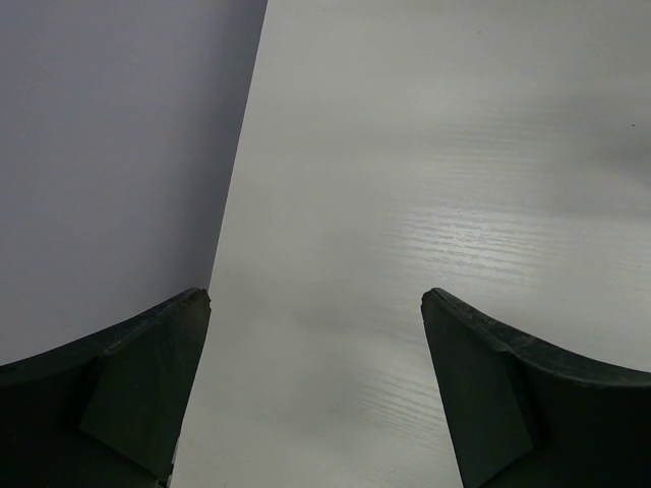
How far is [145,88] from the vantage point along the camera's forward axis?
25.2cm

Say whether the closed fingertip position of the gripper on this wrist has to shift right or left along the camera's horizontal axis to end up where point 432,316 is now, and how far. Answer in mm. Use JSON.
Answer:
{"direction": "right", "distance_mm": 42}

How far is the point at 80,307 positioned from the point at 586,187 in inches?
11.55

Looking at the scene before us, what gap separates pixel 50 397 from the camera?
67 millimetres

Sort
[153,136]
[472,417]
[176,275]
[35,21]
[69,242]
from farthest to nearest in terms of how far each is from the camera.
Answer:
[176,275] > [153,136] > [69,242] > [35,21] > [472,417]

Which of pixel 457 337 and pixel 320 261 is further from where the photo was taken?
pixel 320 261

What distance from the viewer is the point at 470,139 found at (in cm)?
22.9

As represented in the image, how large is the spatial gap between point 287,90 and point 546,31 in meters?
0.163

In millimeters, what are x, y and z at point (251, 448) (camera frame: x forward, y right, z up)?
(262, -51, -132)

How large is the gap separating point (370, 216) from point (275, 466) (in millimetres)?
171

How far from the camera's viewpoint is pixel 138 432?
98 mm

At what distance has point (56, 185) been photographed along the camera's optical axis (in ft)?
0.700

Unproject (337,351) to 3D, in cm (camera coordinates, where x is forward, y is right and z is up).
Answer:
(24.6, 0.5, -6.3)

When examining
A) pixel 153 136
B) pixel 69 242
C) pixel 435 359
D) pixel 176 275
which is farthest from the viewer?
pixel 176 275

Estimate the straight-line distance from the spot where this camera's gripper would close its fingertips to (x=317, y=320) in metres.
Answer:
0.107

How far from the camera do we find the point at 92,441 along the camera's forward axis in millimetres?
79

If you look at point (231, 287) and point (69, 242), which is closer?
point (69, 242)

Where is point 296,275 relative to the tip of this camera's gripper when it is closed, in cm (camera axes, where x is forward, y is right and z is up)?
(11.3, -1.5, 0.0)

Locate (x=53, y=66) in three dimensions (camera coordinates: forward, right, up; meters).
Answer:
(0.202, -0.141, 0.094)

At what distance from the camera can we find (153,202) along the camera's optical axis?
27.2cm

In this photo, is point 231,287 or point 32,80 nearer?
point 32,80

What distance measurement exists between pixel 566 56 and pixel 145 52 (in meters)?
0.247

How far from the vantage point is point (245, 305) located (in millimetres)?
274

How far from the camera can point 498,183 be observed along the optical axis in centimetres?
22.0

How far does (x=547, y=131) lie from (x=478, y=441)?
0.181 m

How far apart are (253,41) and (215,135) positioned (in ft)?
0.282

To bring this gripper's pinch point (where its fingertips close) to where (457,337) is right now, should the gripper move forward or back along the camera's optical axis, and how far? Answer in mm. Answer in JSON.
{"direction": "back", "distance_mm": 40}
